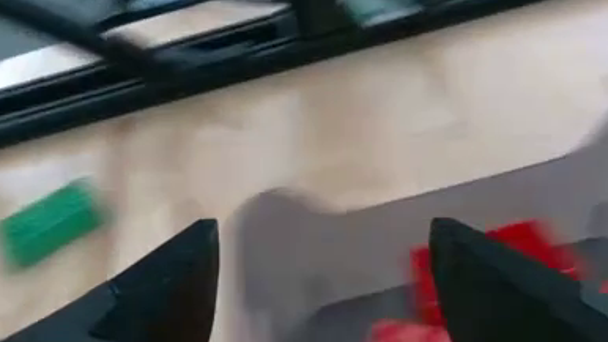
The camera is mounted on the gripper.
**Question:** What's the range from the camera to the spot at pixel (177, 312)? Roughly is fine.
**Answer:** 7cm

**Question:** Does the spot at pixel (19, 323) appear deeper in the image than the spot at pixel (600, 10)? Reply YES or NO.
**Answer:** NO

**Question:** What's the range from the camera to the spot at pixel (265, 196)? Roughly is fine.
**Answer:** 20cm

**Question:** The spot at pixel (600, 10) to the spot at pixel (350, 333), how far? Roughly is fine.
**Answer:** 33cm

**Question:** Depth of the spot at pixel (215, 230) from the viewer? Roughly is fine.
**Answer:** 10cm

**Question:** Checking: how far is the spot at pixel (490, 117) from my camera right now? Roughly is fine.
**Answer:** 33cm

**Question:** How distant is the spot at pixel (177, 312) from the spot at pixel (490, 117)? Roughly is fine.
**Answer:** 30cm

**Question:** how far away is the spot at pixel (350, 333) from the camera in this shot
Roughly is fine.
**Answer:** 24cm

